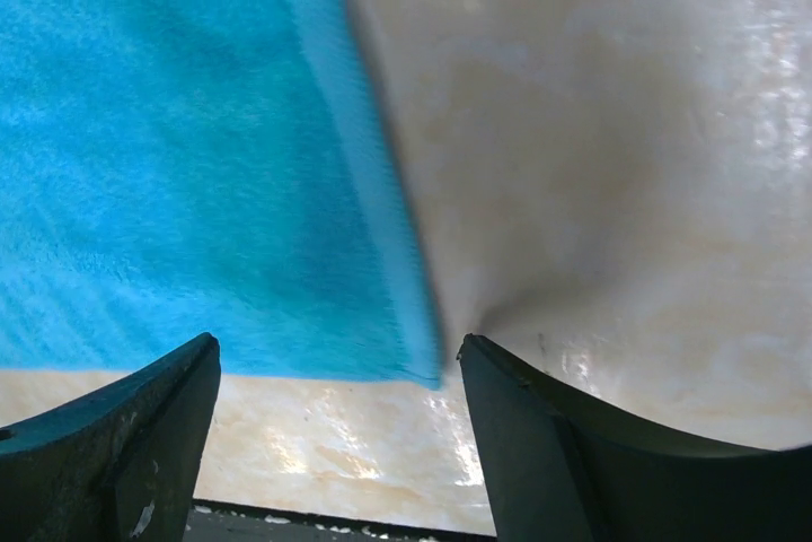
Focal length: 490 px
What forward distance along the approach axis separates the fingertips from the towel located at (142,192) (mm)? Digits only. 57
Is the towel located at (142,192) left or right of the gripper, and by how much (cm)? left: 7.4
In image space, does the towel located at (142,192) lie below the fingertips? no
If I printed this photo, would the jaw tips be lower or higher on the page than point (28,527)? higher
